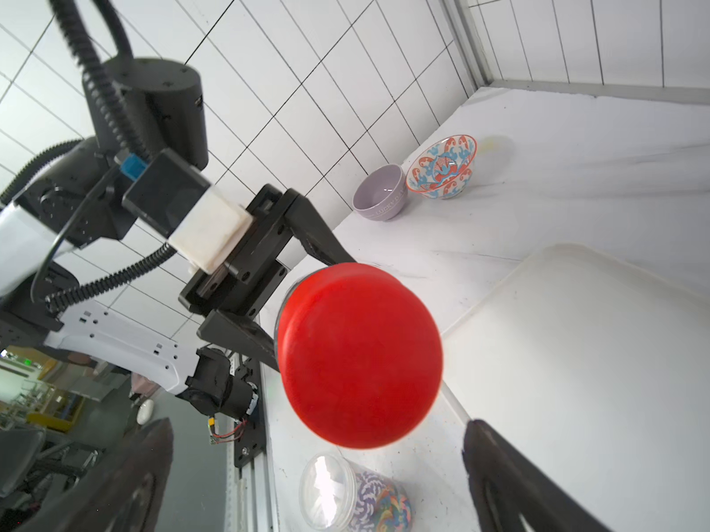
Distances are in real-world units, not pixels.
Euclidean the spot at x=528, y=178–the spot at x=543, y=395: 296 millimetres
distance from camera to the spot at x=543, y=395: 315 millimetres
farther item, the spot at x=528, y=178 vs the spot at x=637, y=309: the spot at x=528, y=178
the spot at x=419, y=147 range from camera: 692 millimetres
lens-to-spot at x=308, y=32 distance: 561 millimetres
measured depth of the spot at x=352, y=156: 710 millimetres
